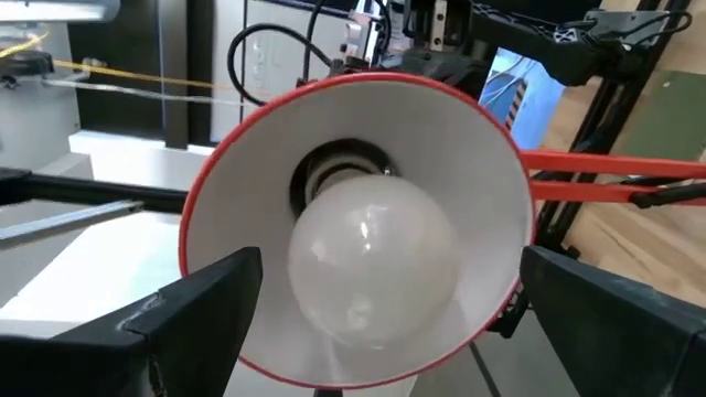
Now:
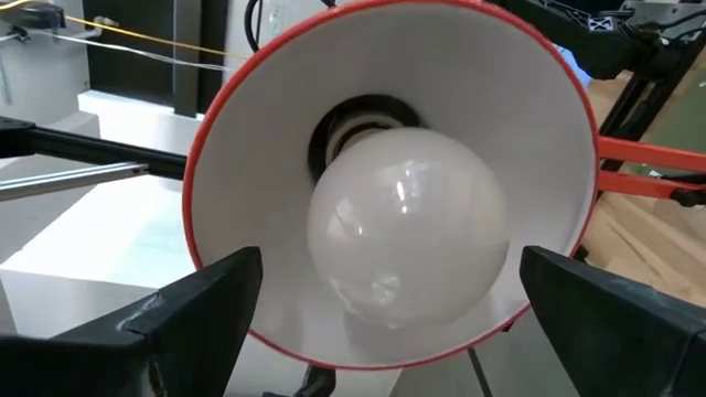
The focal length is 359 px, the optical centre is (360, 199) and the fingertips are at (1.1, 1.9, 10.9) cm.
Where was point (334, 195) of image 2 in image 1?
[310, 235]
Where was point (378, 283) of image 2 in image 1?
[353, 311]
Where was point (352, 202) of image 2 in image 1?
[325, 241]
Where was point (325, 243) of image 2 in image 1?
[304, 275]
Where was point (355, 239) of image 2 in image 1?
[329, 273]
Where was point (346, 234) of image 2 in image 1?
[321, 269]
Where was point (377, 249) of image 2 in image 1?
[349, 281]
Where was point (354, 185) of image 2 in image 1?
[327, 226]
